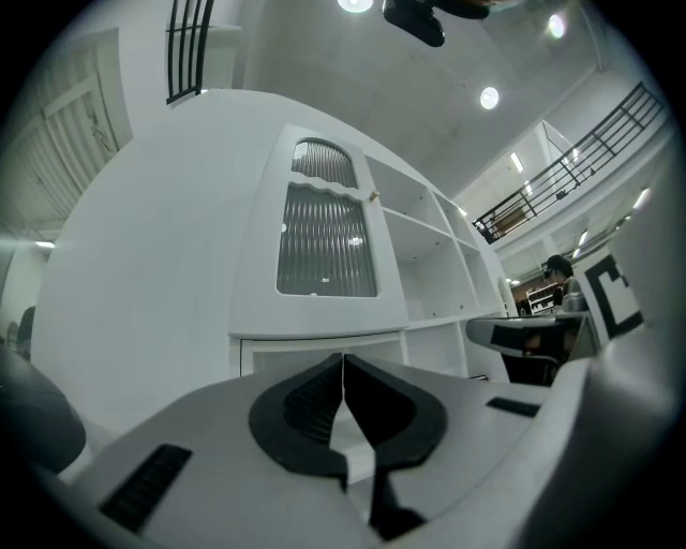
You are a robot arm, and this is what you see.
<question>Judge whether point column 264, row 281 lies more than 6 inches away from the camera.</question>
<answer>Yes.</answer>
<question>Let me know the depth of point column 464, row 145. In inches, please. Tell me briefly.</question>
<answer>Maybe 134.8 inches.</answer>
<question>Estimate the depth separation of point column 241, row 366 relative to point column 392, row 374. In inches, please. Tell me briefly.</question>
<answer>3.9 inches.</answer>
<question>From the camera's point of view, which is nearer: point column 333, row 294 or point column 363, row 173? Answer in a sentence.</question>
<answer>Pretty sure it's point column 333, row 294.</answer>
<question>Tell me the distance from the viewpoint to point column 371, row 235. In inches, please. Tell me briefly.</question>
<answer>13.3 inches, roughly.</answer>
